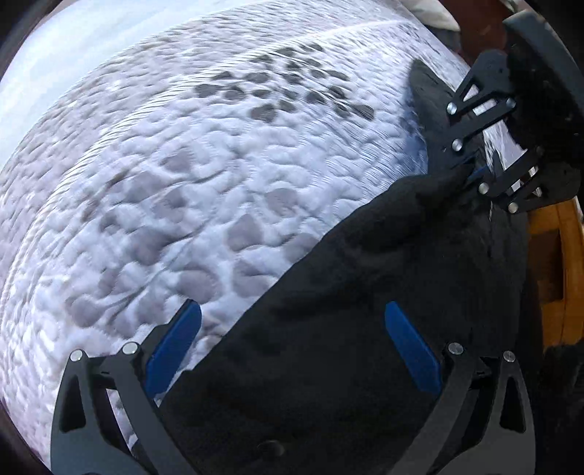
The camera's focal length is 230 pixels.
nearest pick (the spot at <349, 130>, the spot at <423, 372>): spot at <423, 372>
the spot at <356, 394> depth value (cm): 11.0
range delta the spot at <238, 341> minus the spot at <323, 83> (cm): -7.6
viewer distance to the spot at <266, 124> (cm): 16.2
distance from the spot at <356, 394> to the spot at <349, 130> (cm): 21.1
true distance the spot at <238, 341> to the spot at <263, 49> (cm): 29.1
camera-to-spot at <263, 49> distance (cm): 19.0
